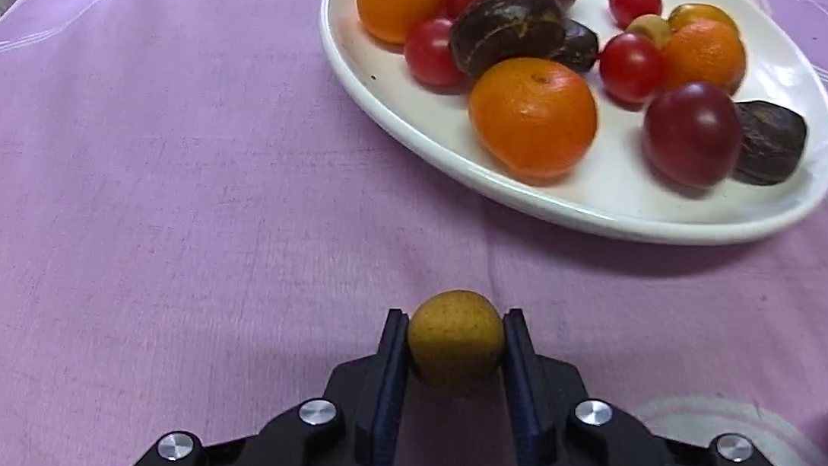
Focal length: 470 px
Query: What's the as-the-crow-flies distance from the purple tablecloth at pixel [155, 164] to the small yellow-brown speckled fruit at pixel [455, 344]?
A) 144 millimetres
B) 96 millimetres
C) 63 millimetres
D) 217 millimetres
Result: A
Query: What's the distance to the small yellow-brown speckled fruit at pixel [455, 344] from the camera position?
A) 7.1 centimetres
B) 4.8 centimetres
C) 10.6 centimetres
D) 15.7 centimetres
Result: C
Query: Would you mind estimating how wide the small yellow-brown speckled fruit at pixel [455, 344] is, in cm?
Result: 2.3 centimetres
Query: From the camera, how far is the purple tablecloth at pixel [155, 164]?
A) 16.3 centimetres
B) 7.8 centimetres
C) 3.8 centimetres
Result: A
